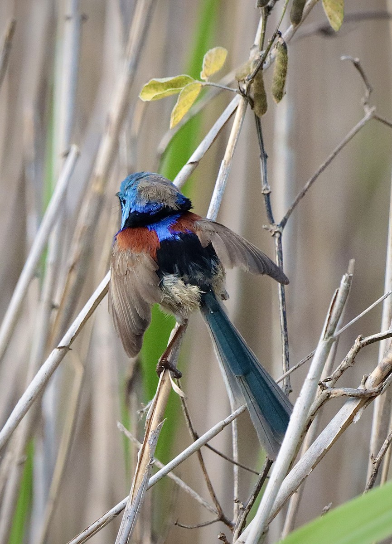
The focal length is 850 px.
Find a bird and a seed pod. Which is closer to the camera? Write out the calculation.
Bird: at (187, 287), depth ≈ 32.6 cm
Seed pod: at (279, 71), depth ≈ 29.1 cm
Depths: 29.1 < 32.6
Answer: seed pod
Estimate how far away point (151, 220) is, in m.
0.34
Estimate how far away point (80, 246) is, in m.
0.36
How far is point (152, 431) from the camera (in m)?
0.28
